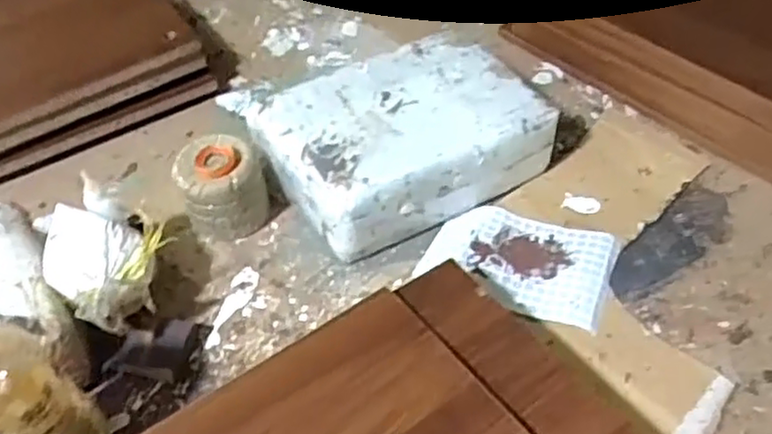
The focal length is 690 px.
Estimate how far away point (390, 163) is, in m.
0.716
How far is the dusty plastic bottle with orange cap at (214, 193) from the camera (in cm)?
74.5
